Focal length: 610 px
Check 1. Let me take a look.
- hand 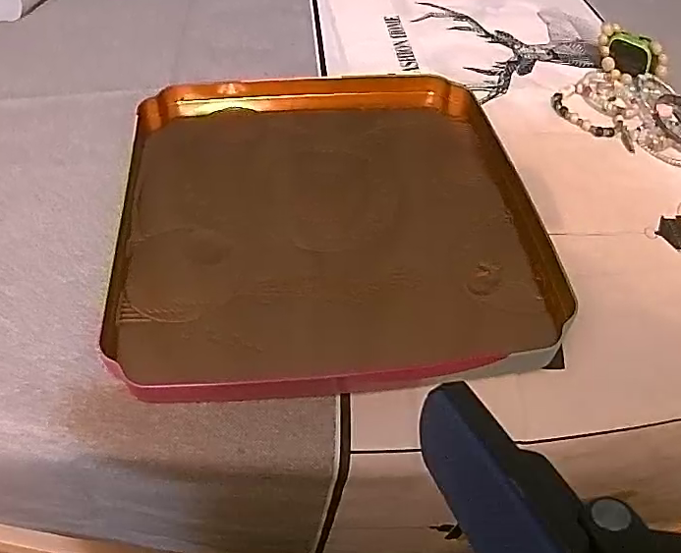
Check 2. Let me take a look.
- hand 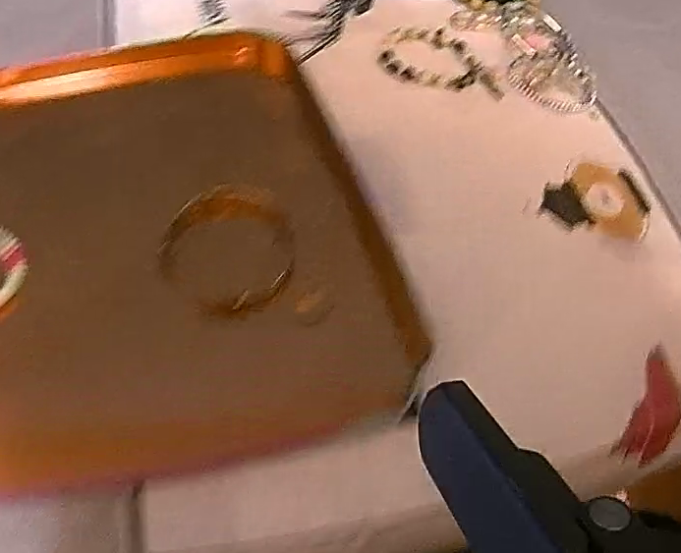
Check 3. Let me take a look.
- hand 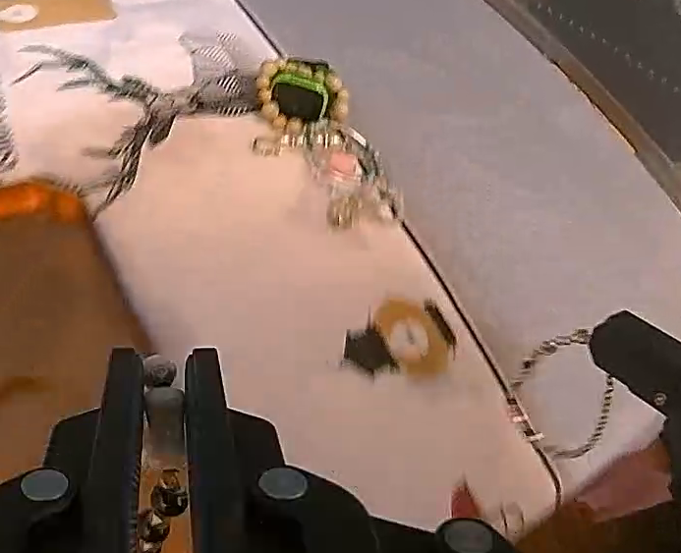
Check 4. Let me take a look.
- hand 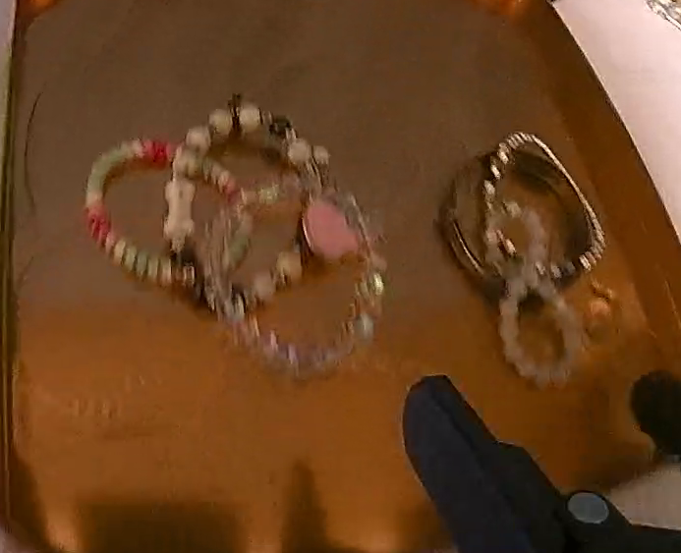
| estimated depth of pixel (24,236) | 0.174 metres |
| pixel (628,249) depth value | 0.239 metres |
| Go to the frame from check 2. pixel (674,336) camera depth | 0.294 metres |
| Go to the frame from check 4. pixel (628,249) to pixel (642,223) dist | 0.013 metres |
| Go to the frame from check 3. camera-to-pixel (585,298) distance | 0.449 metres |
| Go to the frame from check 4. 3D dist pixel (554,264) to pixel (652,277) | 0.051 metres |
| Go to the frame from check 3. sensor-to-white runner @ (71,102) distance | 0.390 metres |
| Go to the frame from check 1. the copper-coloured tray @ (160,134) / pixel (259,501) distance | 0.270 metres |
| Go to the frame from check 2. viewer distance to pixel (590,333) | 0.287 metres |
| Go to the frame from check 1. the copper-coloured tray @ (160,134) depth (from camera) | 0.421 metres |
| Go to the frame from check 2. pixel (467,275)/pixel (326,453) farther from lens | pixel (467,275) |
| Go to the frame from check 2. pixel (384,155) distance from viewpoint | 0.330 metres |
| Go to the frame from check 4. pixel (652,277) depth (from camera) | 0.233 metres |
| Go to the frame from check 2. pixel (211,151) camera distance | 0.316 metres |
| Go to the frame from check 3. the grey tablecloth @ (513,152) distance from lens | 0.526 metres |
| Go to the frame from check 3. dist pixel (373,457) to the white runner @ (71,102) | 0.315 metres |
